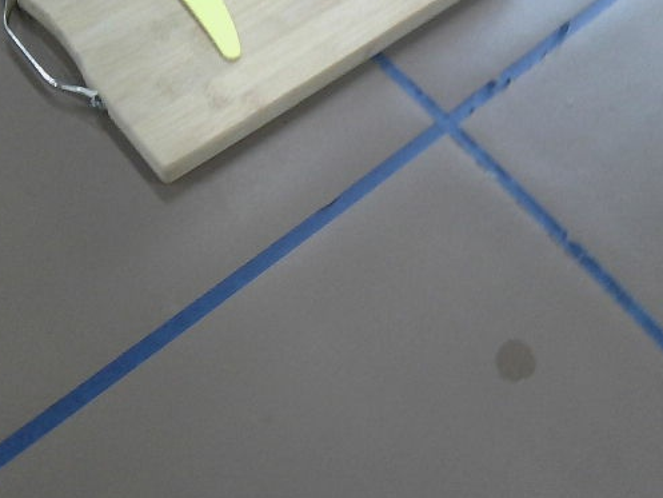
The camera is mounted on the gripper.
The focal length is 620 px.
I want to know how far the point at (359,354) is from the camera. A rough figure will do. Around 32 cm.
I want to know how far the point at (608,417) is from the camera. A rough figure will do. Around 32 cm.
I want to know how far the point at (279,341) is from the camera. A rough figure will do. Around 31 cm.
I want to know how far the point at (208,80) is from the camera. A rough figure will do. Around 35 cm.
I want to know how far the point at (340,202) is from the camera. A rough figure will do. Around 35 cm.
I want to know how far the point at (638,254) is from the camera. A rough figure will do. Around 35 cm.
